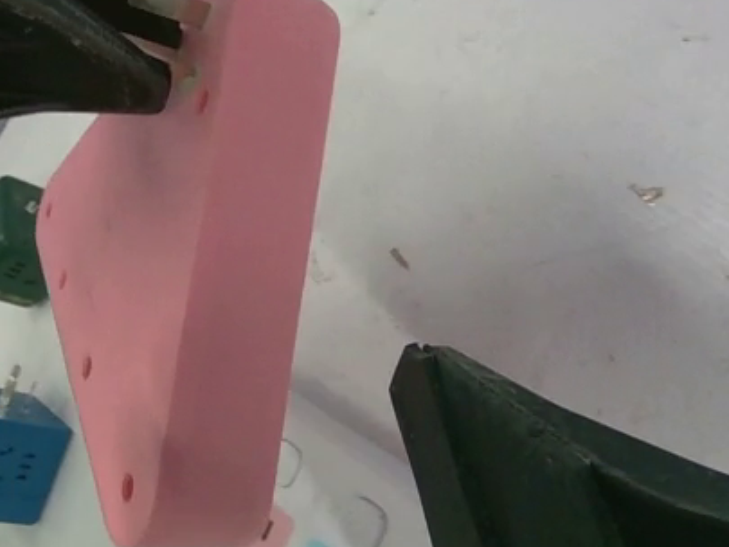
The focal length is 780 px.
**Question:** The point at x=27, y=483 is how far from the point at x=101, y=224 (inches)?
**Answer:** 10.4 in

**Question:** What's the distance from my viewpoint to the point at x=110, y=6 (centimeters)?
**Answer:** 16.9 cm

